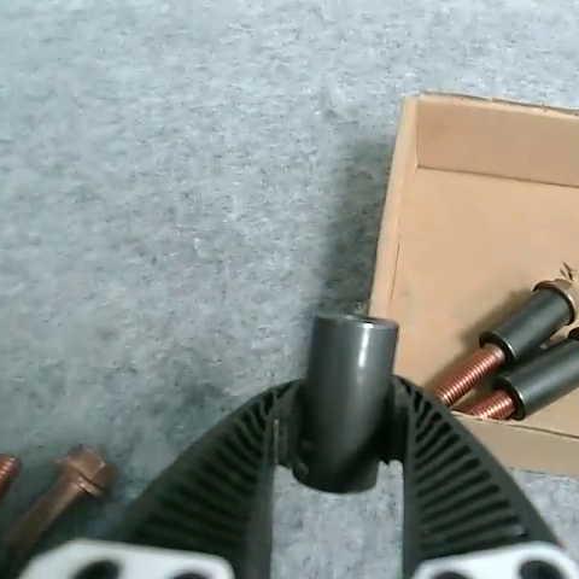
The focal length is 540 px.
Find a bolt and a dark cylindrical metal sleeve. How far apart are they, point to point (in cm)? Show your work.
Bolt: at (551, 306), depth ≈ 20.2 cm
Dark cylindrical metal sleeve: at (345, 391), depth ≈ 10.3 cm
Offset across the image ≈ 7.3 cm
Depth offset = 20.2 − 10.3 = 9.9 cm
Straight-line distance = √(offset across the image² + depth offset²) = √(7.3² + 9.9²) = 12.3 cm
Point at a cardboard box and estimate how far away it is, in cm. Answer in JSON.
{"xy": [510, 196], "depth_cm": 25.9}
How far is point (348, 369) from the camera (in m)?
0.102
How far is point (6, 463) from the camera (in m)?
0.166
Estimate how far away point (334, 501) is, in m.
0.170
